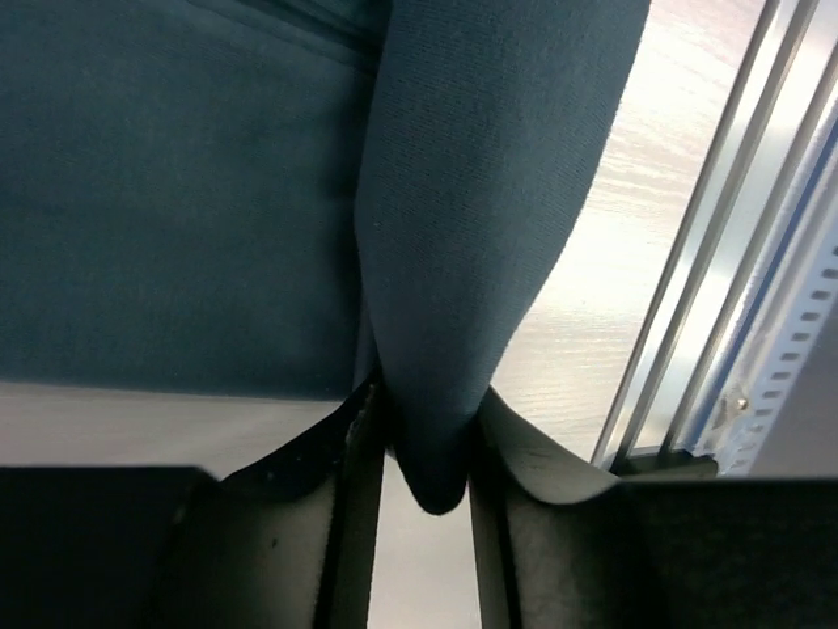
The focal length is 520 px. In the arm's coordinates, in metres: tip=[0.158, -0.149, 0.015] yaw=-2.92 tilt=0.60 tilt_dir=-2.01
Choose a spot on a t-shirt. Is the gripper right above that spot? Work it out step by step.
T-shirt: pixel (485, 224)
Spot straight below the gripper: (405, 362)
Gap right in the image ≈ 0.004 m
Gap up in the image ≈ 0.051 m
Image right, in the arm's axes = (cos(yaw), sin(yaw)) = (cos(-2.92), sin(-2.92)) = (-0.976, -0.220)
Image up, in the arm's axes = (-sin(yaw), cos(yaw)) = (0.220, -0.976)
Move = gap right * image right + gap up * image up = 0.004 * (-0.976, -0.220) + 0.051 * (0.220, -0.976) = (0.007, -0.051) m
New position = tip + move = (0.158, -0.149) + (0.007, -0.051) = (0.165, -0.200) m
Distance to move = sqrt(0.007^2 + (-0.051)^2) = 0.051 m
Lined up (within 0.02 m)? 0.051 >= 0.02, so no
